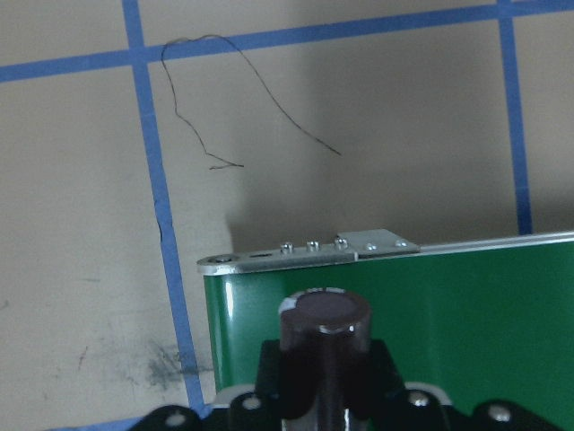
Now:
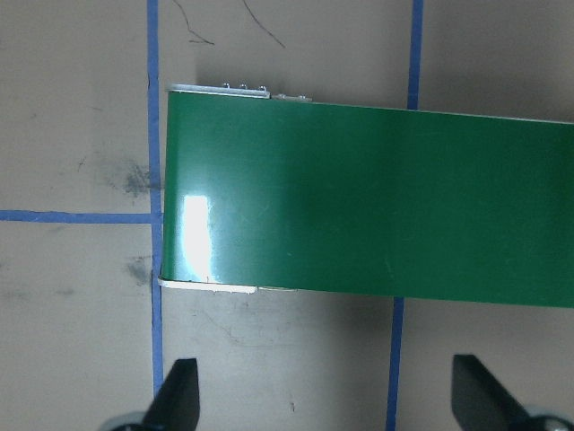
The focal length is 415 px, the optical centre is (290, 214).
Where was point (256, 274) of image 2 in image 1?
out of view
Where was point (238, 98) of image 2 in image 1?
[313, 268]
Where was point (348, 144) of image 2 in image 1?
[483, 304]
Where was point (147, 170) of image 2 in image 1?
[176, 350]
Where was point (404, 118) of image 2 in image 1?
[560, 253]
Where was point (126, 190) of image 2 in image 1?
[151, 383]
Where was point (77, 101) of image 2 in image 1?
[64, 275]
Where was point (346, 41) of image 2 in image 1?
[424, 133]
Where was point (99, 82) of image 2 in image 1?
[90, 243]
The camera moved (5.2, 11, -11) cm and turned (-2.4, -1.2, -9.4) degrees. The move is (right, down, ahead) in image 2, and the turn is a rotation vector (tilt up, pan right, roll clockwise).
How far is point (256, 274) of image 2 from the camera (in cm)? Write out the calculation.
In image 1: out of view, so can't triangulate
Depth by eye ~ 33.7 cm
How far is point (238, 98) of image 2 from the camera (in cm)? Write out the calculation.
In image 1: (313, 268)
Lens distortion: small
With the camera's turn undone = (313, 268) rotated by (2.4, 1.2, 9.4) degrees = (314, 254)
Shift in y = 254 - 98 = 156 px
Pixels from centre = 254 - 214 = 40 px
Depth = (focal length * move down - pixels from centre * move ahead) / shift = (415 * 11 - 40 * (-11)) / 156 = (4565 - (-440)) / 156 = 5005 / 156 = 32.1 cm
